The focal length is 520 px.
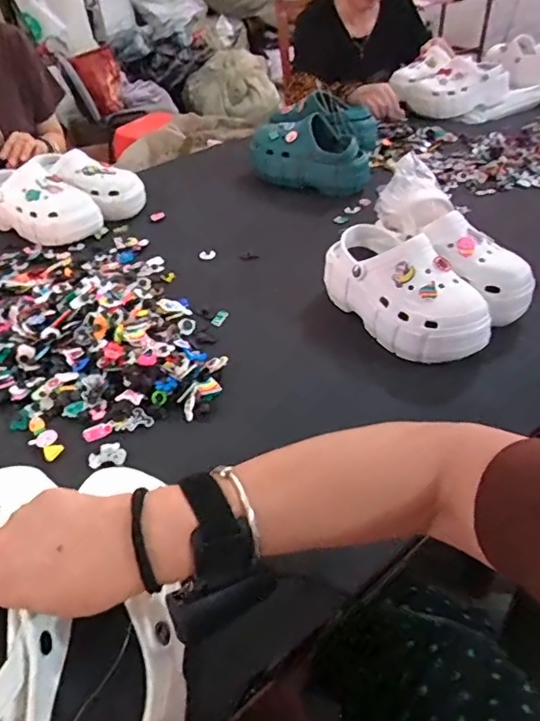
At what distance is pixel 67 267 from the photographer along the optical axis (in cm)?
86.0

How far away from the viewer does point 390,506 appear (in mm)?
341

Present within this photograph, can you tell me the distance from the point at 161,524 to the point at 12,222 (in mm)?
823

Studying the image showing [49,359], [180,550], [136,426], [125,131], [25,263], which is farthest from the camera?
[125,131]

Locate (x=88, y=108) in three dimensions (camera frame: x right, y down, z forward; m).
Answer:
(-0.815, -1.128, 2.355)

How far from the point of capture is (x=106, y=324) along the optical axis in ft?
2.381

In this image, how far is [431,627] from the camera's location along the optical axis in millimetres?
600

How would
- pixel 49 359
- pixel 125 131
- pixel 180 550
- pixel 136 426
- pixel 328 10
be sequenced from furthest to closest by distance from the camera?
pixel 125 131 → pixel 328 10 → pixel 49 359 → pixel 136 426 → pixel 180 550

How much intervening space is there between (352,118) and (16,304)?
0.761 meters

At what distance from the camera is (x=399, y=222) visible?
2.481ft

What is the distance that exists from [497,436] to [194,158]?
1400 millimetres

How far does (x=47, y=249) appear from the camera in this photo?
0.930 meters

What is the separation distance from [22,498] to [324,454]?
0.882ft

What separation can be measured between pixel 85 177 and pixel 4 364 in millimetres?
443

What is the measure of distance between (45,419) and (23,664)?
321 millimetres

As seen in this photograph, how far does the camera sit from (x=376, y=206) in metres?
0.794

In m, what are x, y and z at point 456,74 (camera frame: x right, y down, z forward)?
(0.476, -0.727, 1.336)

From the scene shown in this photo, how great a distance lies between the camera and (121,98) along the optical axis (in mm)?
2407

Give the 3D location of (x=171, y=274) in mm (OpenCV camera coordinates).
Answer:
(-158, -137, 838)

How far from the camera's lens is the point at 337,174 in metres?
1.006

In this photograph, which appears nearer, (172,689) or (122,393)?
(172,689)

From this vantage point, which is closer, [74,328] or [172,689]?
[172,689]

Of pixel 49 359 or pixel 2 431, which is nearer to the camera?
pixel 2 431
